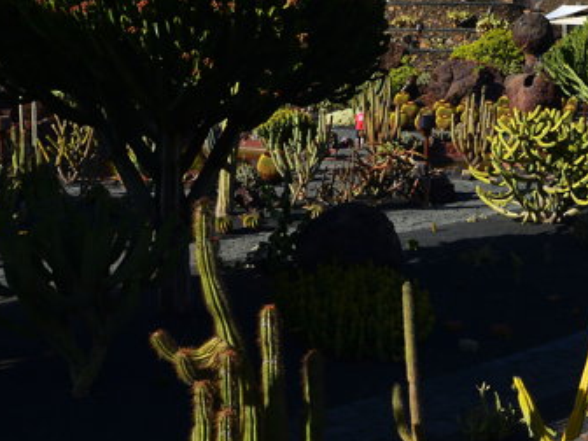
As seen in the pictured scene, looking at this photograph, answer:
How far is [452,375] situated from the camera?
8.85 m

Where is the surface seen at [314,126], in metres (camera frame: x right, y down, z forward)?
(0.36, -1.62, 18.23)

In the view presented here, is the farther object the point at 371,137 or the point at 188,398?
the point at 371,137

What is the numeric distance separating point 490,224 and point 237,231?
353 centimetres

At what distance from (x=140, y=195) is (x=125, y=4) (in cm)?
229

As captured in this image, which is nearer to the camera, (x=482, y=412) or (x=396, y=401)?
(x=396, y=401)

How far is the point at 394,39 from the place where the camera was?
40.7 meters

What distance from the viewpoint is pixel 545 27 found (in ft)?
114

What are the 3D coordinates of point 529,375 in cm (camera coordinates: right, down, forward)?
(201, 133, 883)

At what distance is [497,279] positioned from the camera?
38.0ft

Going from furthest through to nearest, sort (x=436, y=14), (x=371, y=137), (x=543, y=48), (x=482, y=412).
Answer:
(x=436, y=14) > (x=543, y=48) > (x=371, y=137) > (x=482, y=412)

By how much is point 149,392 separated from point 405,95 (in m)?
21.0

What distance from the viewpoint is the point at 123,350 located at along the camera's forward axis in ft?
30.0

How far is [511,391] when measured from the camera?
8.39m

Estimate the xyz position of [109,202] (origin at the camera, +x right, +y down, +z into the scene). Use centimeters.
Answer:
(-141, -15, 839)

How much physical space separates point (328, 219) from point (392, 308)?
1.80 m

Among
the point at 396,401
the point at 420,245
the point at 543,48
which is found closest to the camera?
the point at 396,401

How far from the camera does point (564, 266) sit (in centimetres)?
1218

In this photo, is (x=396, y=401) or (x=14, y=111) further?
(x=14, y=111)

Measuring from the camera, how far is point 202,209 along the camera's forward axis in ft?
18.5

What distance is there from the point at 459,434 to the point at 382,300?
7.02 feet

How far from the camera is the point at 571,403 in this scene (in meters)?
8.03

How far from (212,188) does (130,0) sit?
137 inches
